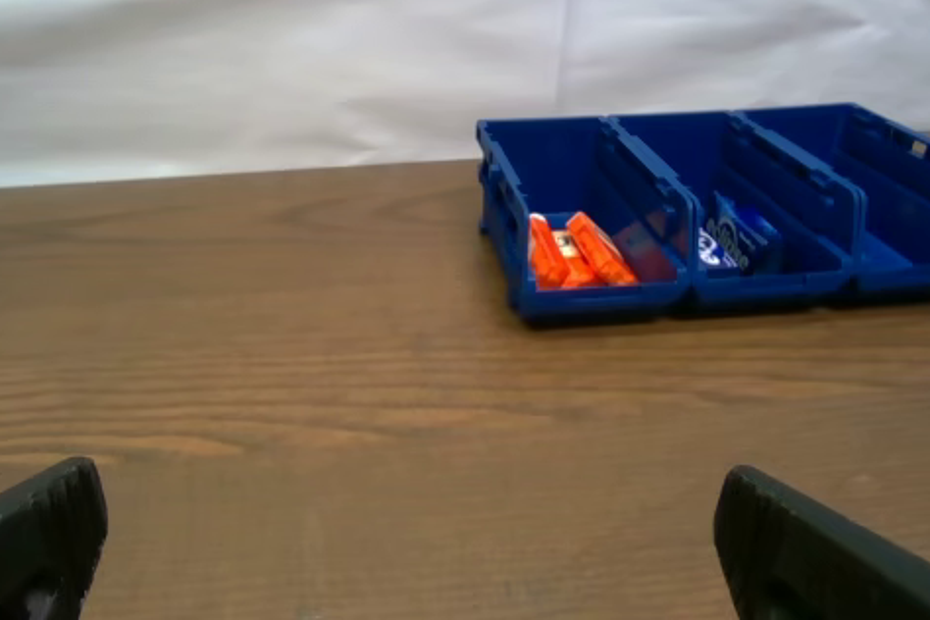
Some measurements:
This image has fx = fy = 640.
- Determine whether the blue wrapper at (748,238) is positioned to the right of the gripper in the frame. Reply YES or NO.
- YES.
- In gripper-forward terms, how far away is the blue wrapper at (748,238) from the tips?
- 320 millimeters.
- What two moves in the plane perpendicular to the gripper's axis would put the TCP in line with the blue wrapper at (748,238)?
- Right: 208 millimeters; down: 92 millimeters.
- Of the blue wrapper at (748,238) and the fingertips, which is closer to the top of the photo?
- The blue wrapper at (748,238).
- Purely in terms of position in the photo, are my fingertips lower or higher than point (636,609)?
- Higher.
